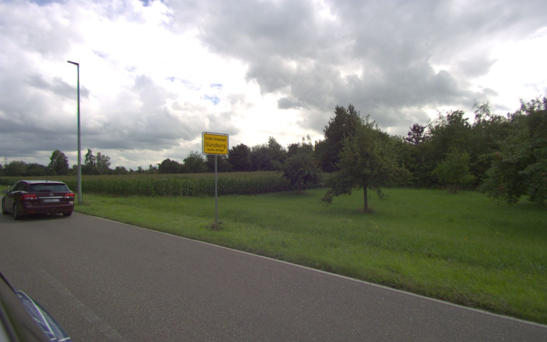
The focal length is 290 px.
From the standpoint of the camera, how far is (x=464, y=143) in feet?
128

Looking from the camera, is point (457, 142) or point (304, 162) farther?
point (457, 142)

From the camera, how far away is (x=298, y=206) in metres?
21.1

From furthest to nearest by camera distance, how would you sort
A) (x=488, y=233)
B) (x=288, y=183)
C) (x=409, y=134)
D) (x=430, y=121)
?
1. (x=409, y=134)
2. (x=430, y=121)
3. (x=288, y=183)
4. (x=488, y=233)

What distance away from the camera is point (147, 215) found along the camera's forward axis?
12.6 metres

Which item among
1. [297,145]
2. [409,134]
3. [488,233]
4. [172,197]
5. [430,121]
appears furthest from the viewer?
[297,145]

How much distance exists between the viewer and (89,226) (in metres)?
9.70

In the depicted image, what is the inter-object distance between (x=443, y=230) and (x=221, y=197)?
20.3 meters

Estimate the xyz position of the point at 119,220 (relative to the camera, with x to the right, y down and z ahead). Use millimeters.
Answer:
(-5675, 1764, 10584)

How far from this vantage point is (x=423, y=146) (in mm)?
46582

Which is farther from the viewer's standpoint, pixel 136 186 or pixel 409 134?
pixel 409 134

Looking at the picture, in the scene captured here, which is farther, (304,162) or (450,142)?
(450,142)

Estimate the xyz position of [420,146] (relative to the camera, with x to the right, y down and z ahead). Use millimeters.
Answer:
(23610, -3754, 46592)

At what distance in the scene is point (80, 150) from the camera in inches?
657

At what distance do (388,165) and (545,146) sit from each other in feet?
19.3

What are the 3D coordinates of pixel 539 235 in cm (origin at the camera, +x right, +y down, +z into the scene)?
(869, 206, 954)

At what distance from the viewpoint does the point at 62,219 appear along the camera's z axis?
35.6 feet

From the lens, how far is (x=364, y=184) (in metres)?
18.5

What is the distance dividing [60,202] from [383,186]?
1620 cm

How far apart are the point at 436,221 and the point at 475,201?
1287 centimetres

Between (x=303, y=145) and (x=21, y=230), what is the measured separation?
226 feet

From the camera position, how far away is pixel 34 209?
912 centimetres

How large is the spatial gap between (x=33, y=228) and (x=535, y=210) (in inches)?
967
